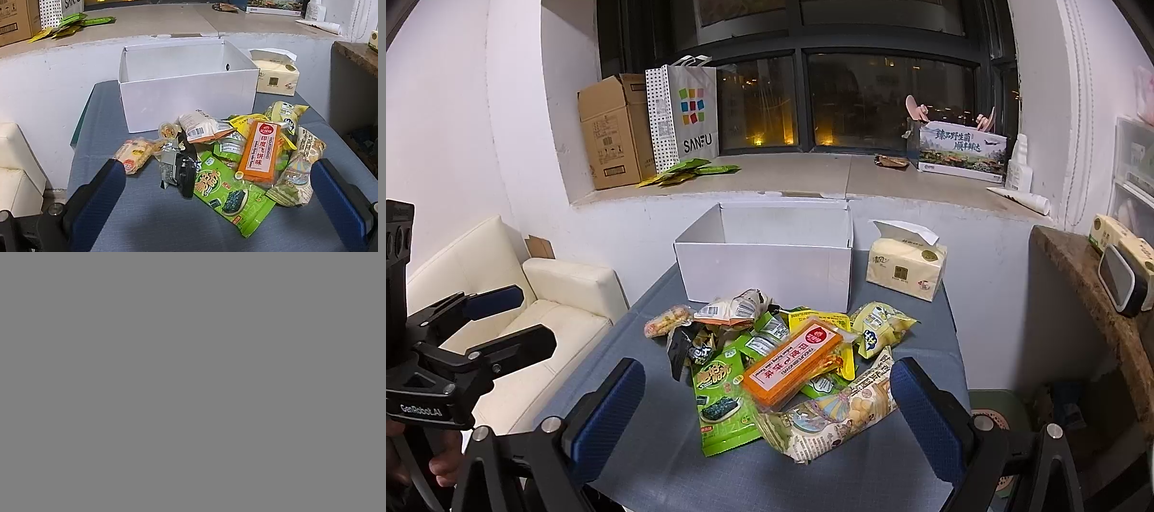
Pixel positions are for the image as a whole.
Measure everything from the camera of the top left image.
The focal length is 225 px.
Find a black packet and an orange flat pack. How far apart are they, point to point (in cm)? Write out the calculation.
Black packet: pixel (179, 165), depth: about 30.2 cm
Orange flat pack: pixel (259, 151), depth: about 35.8 cm
Gap across the image: about 12.1 cm
Depth gap = 35.8 - 30.2 = 5.6 cm
Straight-line distance = sqrt(gap across the image^2 + depth gap^2) = sqrt(12.1^2 + 5.6^2) = 13.3 cm
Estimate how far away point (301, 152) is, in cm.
37.6
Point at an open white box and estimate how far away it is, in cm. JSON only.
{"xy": [187, 94], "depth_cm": 43.9}
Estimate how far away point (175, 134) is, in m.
0.425
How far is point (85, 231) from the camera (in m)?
0.064
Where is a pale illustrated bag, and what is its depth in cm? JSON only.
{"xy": [298, 171], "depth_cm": 34.2}
